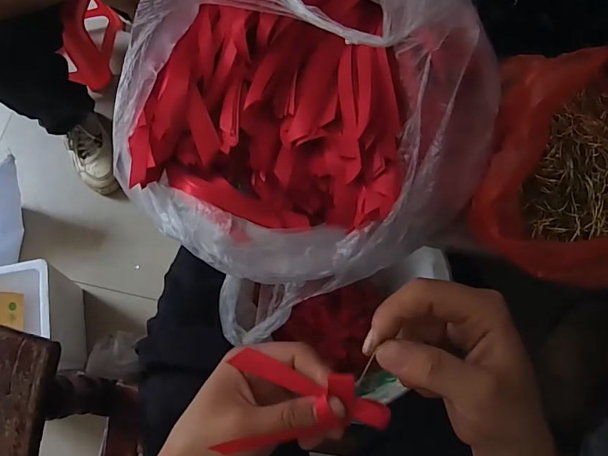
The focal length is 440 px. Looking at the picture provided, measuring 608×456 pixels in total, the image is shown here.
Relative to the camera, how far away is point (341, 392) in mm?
205

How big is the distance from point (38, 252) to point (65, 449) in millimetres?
472

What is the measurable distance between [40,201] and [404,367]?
104.5 cm

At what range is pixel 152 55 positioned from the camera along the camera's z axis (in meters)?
0.37

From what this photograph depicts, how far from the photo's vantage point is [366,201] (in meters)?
0.31

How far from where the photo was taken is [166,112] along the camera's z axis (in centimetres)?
32.1

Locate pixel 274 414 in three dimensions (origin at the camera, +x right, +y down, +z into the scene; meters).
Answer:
(-0.014, 0.093, 0.206)

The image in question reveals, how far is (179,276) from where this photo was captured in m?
0.59

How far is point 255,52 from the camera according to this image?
1.121ft

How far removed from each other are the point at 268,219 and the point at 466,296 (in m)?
0.18

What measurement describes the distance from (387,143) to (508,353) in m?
0.17

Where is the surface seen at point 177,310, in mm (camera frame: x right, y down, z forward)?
(-160, 102, 532)

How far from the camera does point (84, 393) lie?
469 mm

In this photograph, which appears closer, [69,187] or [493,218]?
[493,218]

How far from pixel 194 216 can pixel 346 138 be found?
129 millimetres

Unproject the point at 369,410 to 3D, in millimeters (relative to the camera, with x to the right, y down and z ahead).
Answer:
(34, 89, 201)

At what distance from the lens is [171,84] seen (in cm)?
33.0

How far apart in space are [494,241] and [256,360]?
0.20 metres

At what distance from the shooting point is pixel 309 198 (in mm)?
339
